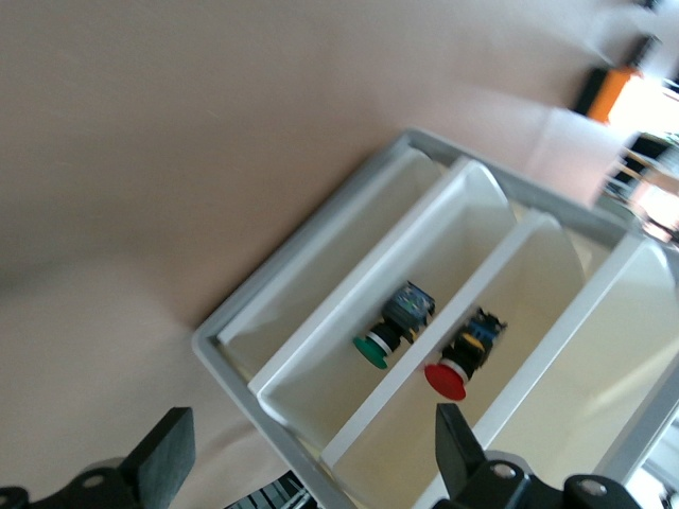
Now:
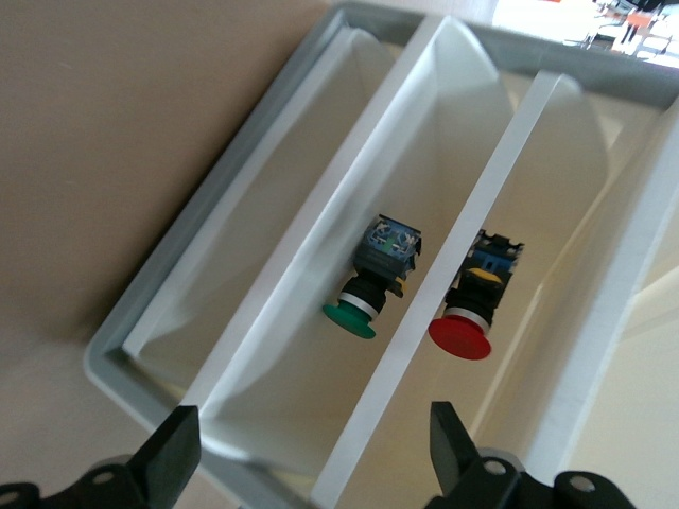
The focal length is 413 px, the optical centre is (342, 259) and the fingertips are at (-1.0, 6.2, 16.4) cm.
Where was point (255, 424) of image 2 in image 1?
[291, 408]
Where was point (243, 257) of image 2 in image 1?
[307, 293]
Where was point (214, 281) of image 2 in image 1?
[285, 306]
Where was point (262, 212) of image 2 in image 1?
[327, 265]
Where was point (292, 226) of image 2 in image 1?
[345, 281]
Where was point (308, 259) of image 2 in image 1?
[350, 304]
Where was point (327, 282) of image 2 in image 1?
[360, 322]
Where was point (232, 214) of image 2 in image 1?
[307, 262]
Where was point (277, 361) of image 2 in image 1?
[314, 370]
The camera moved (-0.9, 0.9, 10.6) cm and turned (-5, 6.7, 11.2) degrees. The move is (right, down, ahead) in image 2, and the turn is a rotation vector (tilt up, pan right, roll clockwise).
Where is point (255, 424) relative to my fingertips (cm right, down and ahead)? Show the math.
Same point in image 1: (291, 408)
Lens distortion: small
Without the rotation = (291, 408) rotated by (5, -6.7, -11.2) degrees = (270, 382)
Disparity in y = 382 - 424 = -42 px
Pixels from centre = 382 - 259 = 123 px
Depth = (focal length · move down - pixels from centre · move ahead) / disparity = (413 · 0.9 - 123 · 10.6) / (-42) = (371.7 - 1303.8) / (-42) = -932.1 / (-42) = 22.2 cm
Right of the camera = (x - centre x) · depth / focal length = (255 - 342) · 22.2 / 413 = -4.7 cm
Down from the camera = (y - centre y) · depth / focal length = (424 - 259) · 22.2 / 413 = 8.9 cm
From the fingertips = (right, down, depth) - fingertips = (-4.7, 8.9, 22.2) - (-1.0, 6.2, 16.4) = (-3.7, 2.7, 5.8) cm
Between the fingers? no
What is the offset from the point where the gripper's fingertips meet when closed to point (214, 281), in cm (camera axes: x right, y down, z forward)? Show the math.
Same point in image 1: (285, 306)
Lens distortion: small
Without the rotation = (285, 306) rotated by (5, -6.7, -11.2) degrees = (243, 286)
Disparity in x = 243 - 214 = 29 px
Pixels from centre = 243 - 342 = -99 px
Depth = (focal length · move right - pixels from centre · move ahead) / disparity = (413 · (-0.9) - (-99) · 10.6) / 29 = (-371.7 - (-1049.4)) / 29 = 677.7 / 29 = 23.4 cm
Right of the camera = (x - centre x) · depth / focal length = (214 - 342) · 23.4 / 413 = -7.3 cm
Down from the camera = (y - centre y) · depth / focal length = (281 - 259) · 23.4 / 413 = 1.2 cm
From the fingertips = (right, down, depth) - fingertips = (-7.3, 1.2, 23.4) - (-1.0, 6.2, 16.4) = (-6.3, -5.0, 7.0) cm
Between the fingers? no
